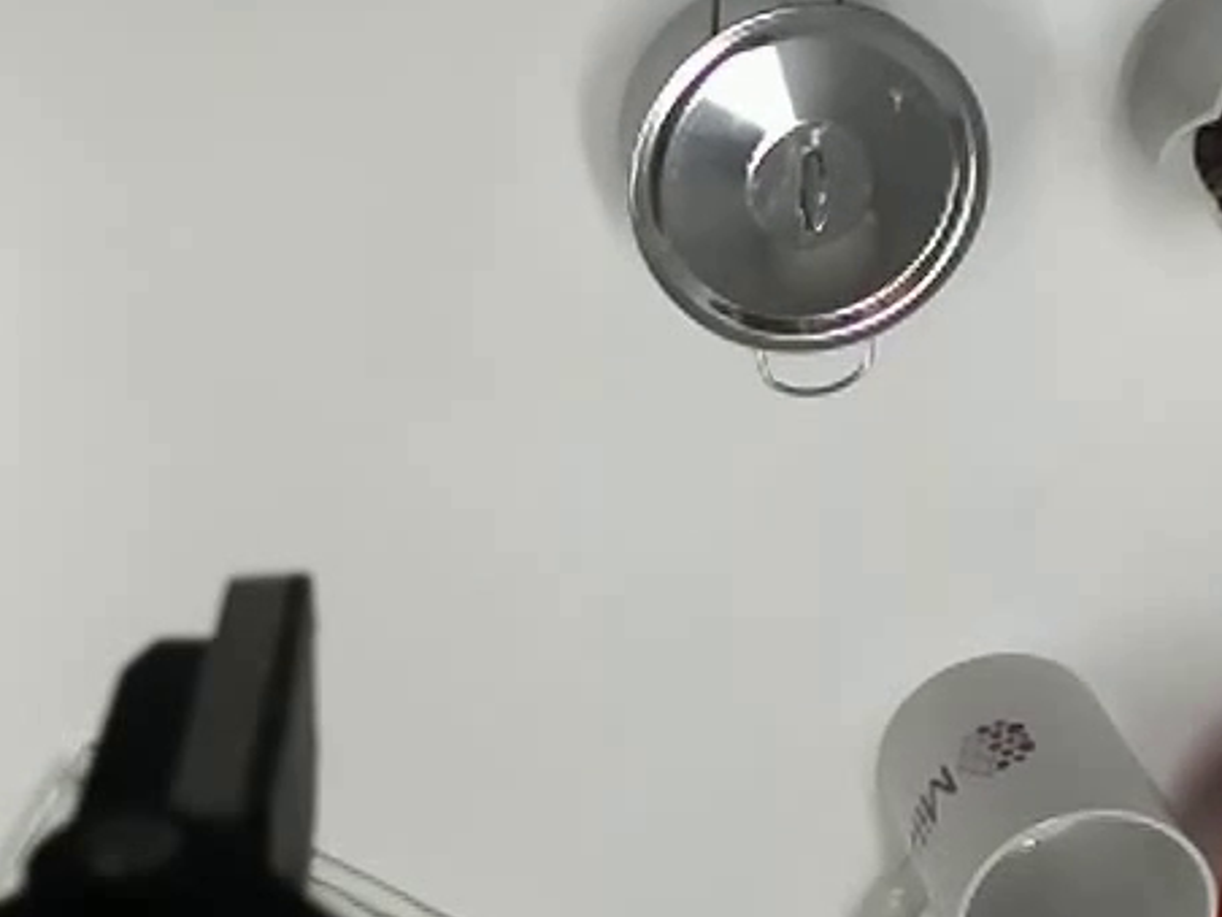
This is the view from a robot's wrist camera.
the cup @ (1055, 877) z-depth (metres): 0.672
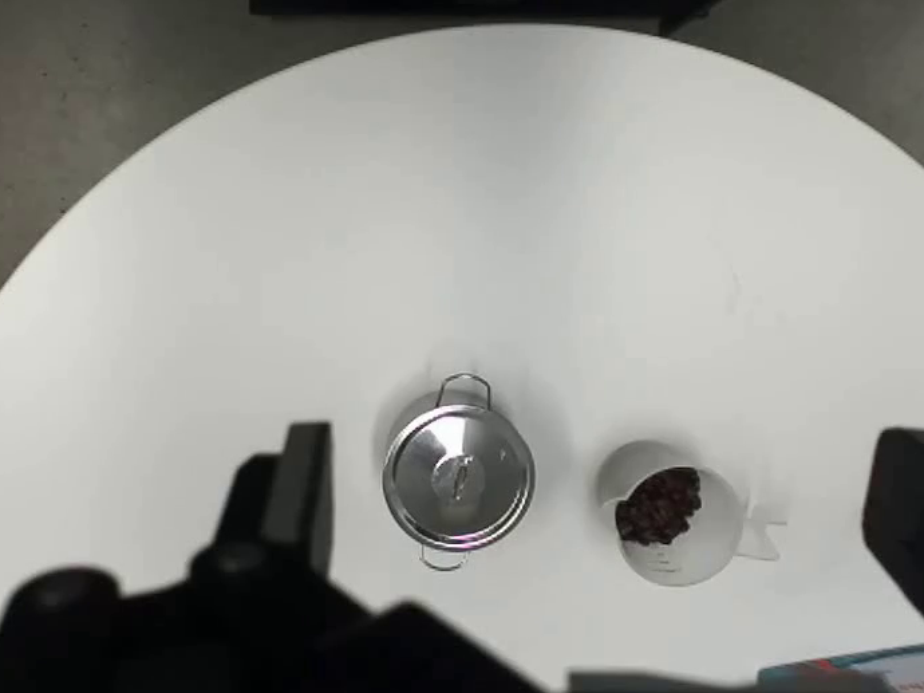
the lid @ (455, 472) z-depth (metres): 0.656
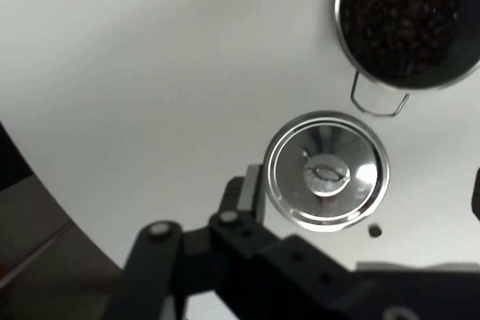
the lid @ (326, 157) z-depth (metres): 0.309
